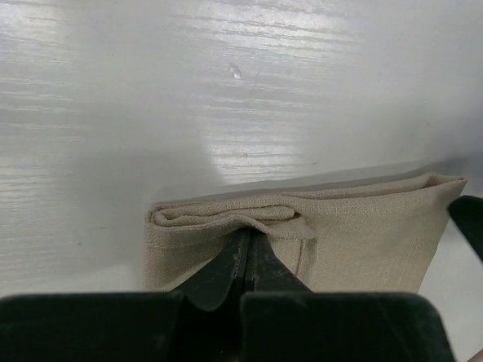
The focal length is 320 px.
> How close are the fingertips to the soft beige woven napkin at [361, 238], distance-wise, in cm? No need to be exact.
approx. 7cm
